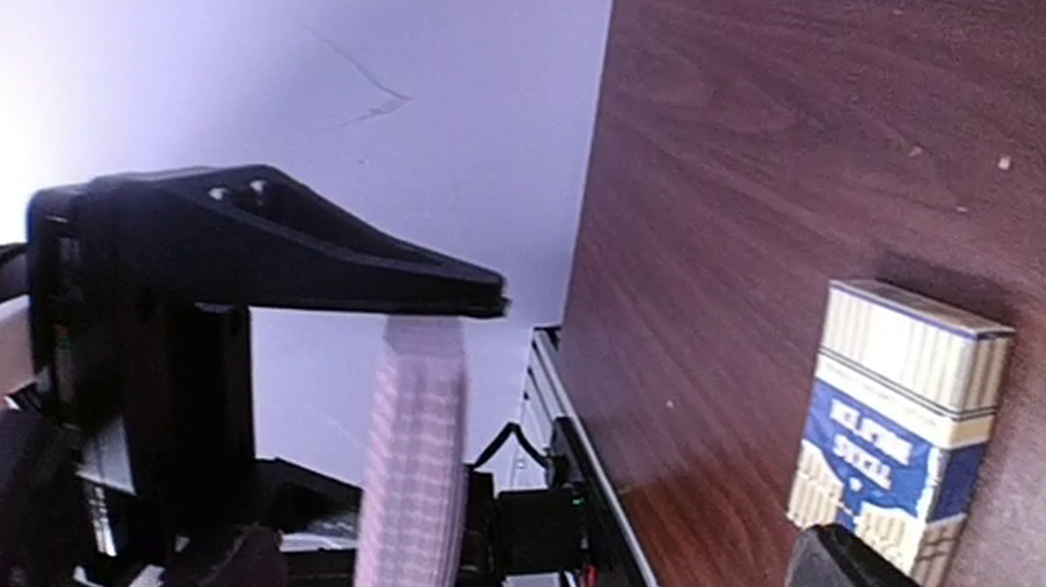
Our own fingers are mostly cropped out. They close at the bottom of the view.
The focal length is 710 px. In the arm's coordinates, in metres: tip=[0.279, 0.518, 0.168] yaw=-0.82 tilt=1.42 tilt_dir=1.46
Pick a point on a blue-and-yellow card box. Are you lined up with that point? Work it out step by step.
Blue-and-yellow card box: at (910, 370)
Spot straight below the gripper: (536, 576)
Gap right in the picture: about -0.053 m (measured in the arm's xy plane; from this camera angle, the point appears right of the landing spot)
Gap up in the picture: about 0.040 m
Picture right, in the arm's axes = (cos(yaw), sin(yaw)) = (cos(-0.82), sin(-0.82)) = (0.682, -0.731)
Picture up, in the arm's axes = (-sin(yaw), cos(yaw)) = (0.731, 0.682)
Move = gap right * picture right + gap up * picture up = -0.053 * (0.682, -0.731) + 0.040 * (0.731, 0.682) = (-0.007, 0.066) m
Goal = tip + move = (0.279, 0.518) + (-0.007, 0.066) = (0.272, 0.584) m
Distance to move = sqrt((-0.007)^2 + 0.066^2) = 0.066 m
Lined up (within 0.02 m)? 0.066 >= 0.02, so no
